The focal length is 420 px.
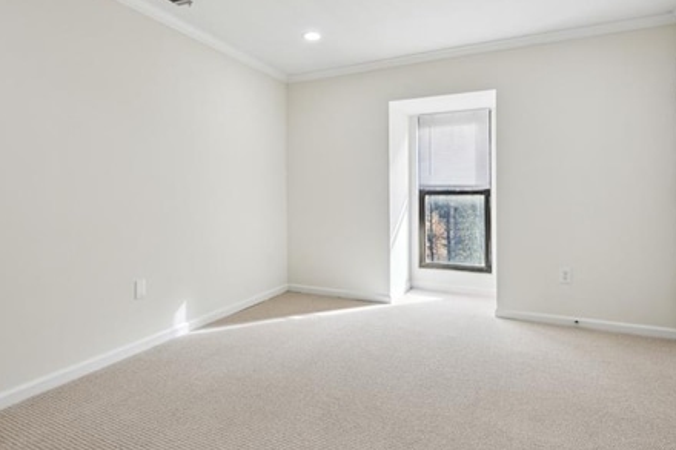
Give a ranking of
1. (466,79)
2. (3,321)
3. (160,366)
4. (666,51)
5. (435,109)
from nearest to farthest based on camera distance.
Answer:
(3,321), (160,366), (666,51), (466,79), (435,109)

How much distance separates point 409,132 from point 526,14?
1.94m

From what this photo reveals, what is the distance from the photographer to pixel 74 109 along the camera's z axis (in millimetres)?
2407

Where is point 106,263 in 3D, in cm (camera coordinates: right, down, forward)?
(-151, 24, 268)

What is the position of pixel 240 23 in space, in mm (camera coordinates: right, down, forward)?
(-776, -1596, 3194)

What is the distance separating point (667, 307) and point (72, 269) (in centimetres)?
418

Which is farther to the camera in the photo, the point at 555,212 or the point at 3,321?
the point at 555,212

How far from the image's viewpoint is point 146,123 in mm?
2915

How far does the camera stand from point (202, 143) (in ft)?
11.4

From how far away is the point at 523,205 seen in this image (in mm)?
3776

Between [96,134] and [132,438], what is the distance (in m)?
1.76

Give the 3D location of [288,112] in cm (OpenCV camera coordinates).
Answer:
(-58, -128, 469)

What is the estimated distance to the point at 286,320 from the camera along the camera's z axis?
376 cm

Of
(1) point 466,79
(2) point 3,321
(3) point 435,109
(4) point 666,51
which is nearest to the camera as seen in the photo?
(2) point 3,321

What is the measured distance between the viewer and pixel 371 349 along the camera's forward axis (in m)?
3.11

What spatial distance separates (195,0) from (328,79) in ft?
6.26

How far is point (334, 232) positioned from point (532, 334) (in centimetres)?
206

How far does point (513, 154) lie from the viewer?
376 centimetres

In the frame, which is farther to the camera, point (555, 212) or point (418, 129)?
point (418, 129)

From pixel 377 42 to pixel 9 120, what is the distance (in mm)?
2809

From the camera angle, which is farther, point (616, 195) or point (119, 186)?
point (616, 195)

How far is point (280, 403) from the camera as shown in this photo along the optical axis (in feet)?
7.54

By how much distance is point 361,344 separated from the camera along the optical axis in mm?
3194
